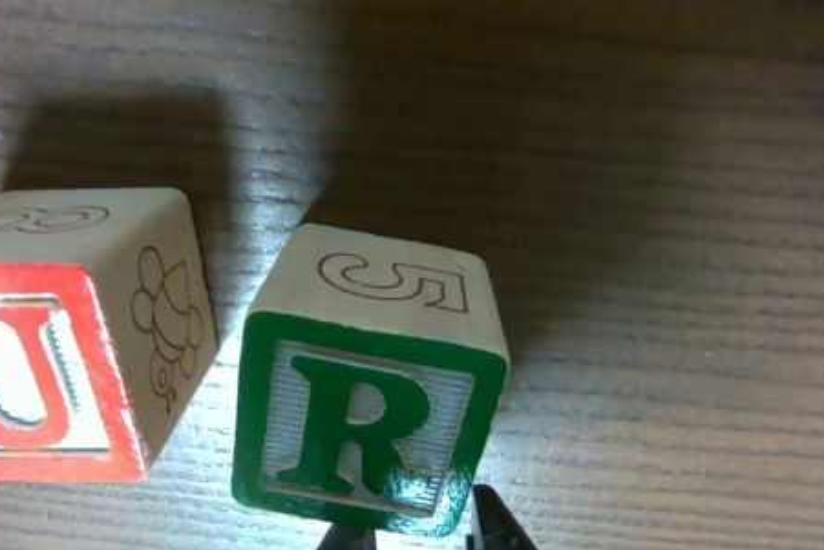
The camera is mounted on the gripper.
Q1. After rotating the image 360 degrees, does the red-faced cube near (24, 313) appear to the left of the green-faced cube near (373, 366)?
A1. yes

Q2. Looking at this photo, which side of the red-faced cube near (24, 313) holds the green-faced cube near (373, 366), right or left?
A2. right

